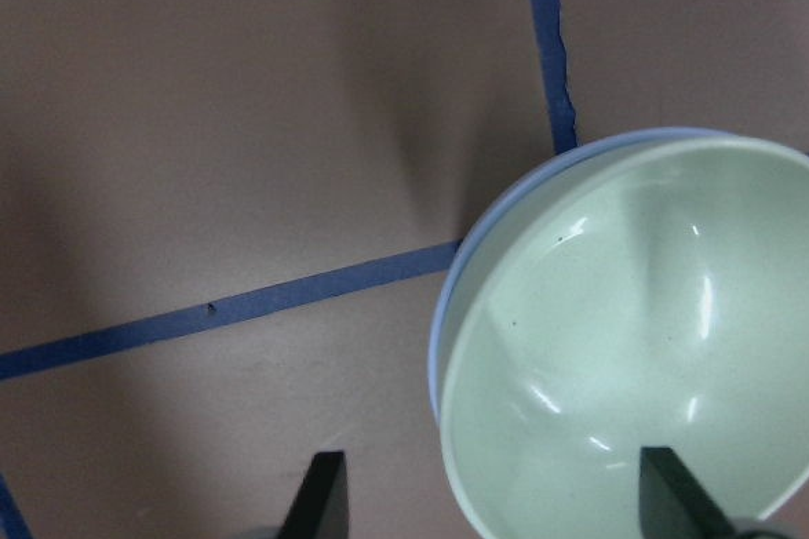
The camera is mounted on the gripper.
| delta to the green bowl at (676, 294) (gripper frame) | 7.3 cm to the right, 3.1 cm up, 7.8 cm forward |
